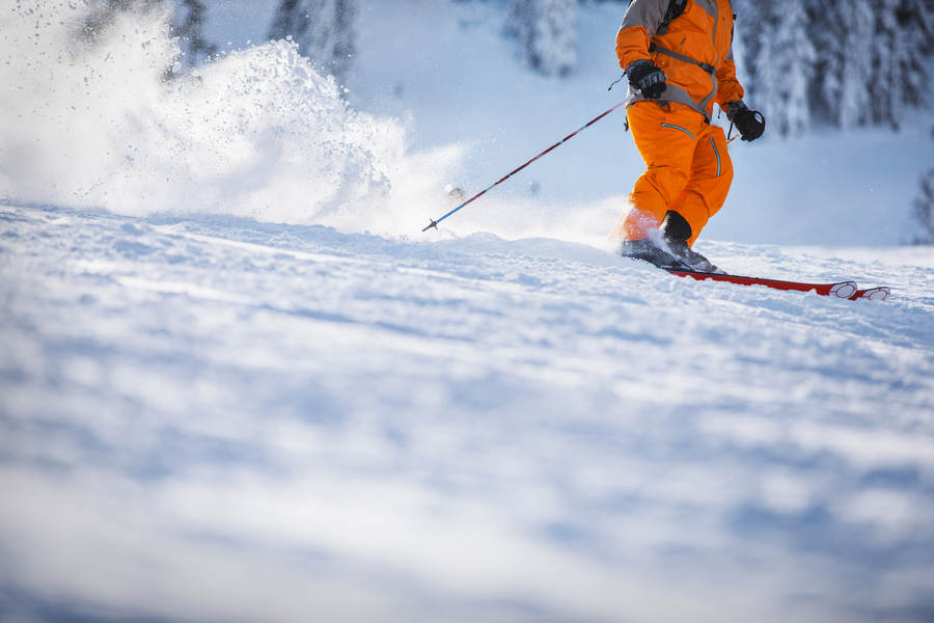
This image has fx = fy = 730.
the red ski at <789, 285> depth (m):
3.37
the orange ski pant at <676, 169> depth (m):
3.58
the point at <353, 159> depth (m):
4.08
